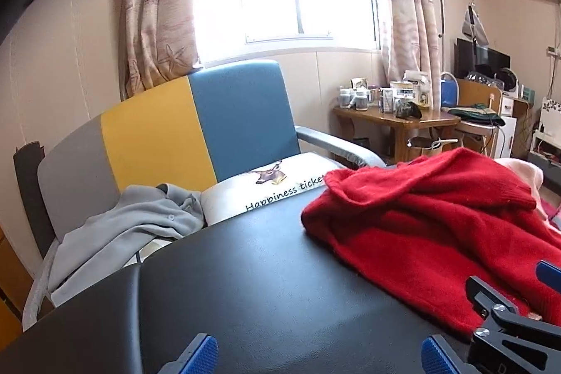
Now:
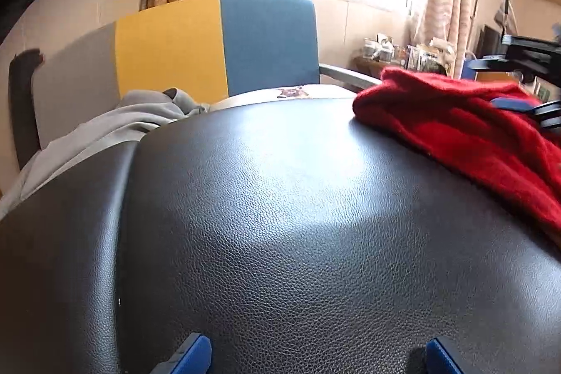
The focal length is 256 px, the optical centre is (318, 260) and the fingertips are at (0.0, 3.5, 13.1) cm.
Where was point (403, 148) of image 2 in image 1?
[340, 265]
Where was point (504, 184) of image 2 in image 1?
[422, 298]
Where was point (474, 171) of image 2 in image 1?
[397, 286]
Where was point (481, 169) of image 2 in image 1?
[404, 282]
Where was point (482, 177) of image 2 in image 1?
[403, 292]
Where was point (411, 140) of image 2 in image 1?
[345, 259]
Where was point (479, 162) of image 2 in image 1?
[403, 274]
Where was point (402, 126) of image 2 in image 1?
[337, 244]
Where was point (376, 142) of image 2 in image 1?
[321, 258]
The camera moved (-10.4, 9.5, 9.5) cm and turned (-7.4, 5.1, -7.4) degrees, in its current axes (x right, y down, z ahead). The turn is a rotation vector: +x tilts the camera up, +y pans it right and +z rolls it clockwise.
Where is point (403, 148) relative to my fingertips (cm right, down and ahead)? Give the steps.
In image 1: (340, 265)
Lens distortion: too large to triangulate
Depth by eye ~ 26.2 cm
Right of the camera ~ 9.7 cm
Down from the camera ~ -12.9 cm
Offset = (right, down, depth) - fingertips = (9.7, -12.9, 26.2) - (0.0, 3.5, 13.1) = (9.7, -16.4, 13.1) cm
Would closing now pinch that exact spot? no
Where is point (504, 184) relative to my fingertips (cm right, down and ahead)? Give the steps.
In image 1: (422, 298)
Lens distortion: too large to triangulate
Depth by eye ~ 20.6 cm
Right of the camera ~ 19.4 cm
Down from the camera ~ -7.9 cm
Offset = (right, down, depth) - fingertips = (19.4, -7.9, 20.6) - (0.0, 3.5, 13.1) = (19.4, -11.4, 7.5) cm
Would closing now pinch that exact spot? no
